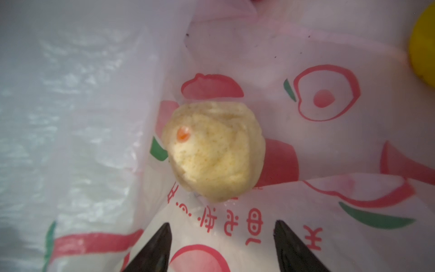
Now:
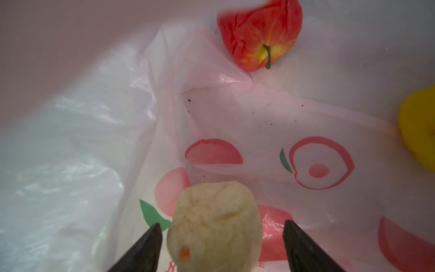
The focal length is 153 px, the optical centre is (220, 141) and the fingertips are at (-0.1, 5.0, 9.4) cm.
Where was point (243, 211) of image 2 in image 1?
[246, 116]
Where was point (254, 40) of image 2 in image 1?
out of view
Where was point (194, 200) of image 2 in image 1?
[192, 107]
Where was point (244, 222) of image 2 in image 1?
[247, 124]
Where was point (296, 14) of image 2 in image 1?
out of view
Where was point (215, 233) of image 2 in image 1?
[217, 121]
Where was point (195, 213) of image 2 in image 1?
[194, 111]
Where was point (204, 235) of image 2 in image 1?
[205, 120]
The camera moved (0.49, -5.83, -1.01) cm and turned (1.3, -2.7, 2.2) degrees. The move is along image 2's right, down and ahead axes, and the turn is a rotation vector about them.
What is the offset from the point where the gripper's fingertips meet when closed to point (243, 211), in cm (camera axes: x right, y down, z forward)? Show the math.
Match in image 1: (246, 116)
Lens distortion: small
Without the rotation = (246, 116) rotated by (-1.3, 2.7, -2.2) degrees = (252, 118)
Disparity in y = 118 - 211 = -93 px
Pixels from centre = 118 - 141 = -23 px
Depth = (focal length * move down - pixels from centre * move ahead) / disparity = (153 * (-5.83) - (-23) * (-1.01)) / (-93) = (-891.99 - 23.23) / (-93) = -915.22 / (-93) = 9.8 cm
Right of the camera: about 1.4 cm
Down from the camera: about 4.2 cm
Offset = (right, down, depth) - fingertips = (1.4, 4.2, 9.8) - (-0.1, 5.0, 9.4) = (1.5, -0.8, 0.4) cm
Between the fingers? maybe
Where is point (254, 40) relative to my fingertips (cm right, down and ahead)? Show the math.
Match in image 1: out of view, so can't triangulate
Estimated depth: about 12.1 cm
Right of the camera: about 2.7 cm
Down from the camera: about -7.6 cm
Offset = (right, down, depth) - fingertips = (2.7, -7.6, 12.1) - (-0.1, 5.0, 9.4) = (2.8, -12.6, 2.7) cm
Between the fingers? no
